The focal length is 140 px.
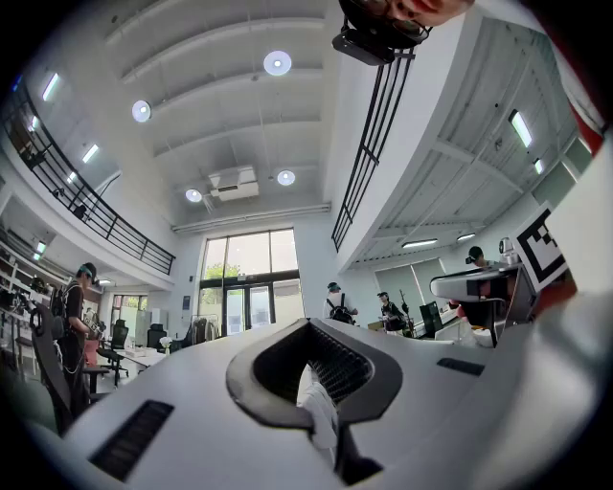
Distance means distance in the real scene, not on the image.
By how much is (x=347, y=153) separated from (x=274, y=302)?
4.604 meters

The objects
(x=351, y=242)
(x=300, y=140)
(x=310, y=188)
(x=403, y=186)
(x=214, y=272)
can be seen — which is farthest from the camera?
(x=310, y=188)

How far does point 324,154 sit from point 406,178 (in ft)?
10.726

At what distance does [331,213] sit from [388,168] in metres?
3.524

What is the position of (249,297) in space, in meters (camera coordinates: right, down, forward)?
(-1.829, 1.626, 4.275)

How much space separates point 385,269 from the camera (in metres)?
4.643

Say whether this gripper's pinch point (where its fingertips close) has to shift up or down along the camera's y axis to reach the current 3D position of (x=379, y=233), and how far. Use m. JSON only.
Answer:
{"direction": "up", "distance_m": 0.310}

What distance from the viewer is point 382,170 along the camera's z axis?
5.984 ft

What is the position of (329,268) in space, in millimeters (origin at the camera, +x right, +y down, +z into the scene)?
(704, 717, 4564)

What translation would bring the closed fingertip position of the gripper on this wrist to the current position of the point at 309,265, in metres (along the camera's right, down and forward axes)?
(0.081, 0.571, 4.483)

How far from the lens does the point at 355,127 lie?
2.220m

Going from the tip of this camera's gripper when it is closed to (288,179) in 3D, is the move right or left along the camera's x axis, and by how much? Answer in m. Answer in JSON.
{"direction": "left", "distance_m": 0.551}

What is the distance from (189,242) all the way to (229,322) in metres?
3.420

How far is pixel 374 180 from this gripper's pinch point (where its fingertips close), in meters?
2.526

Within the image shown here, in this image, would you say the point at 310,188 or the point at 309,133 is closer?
the point at 309,133

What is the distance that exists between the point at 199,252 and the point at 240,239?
1.605 m

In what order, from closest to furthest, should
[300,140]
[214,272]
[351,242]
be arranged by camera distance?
[351,242]
[300,140]
[214,272]

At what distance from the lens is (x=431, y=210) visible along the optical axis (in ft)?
8.122

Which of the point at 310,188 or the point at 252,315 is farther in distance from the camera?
the point at 310,188

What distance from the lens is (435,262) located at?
4.812 m

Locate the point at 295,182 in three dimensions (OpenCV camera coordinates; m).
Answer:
(-0.431, -2.388, 5.104)

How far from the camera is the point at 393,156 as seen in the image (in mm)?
1518

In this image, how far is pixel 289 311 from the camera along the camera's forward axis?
415.7 cm

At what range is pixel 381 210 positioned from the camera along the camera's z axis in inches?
79.22

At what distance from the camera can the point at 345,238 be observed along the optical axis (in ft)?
11.674

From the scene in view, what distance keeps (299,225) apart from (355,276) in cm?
265.4

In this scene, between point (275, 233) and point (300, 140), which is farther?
point (275, 233)
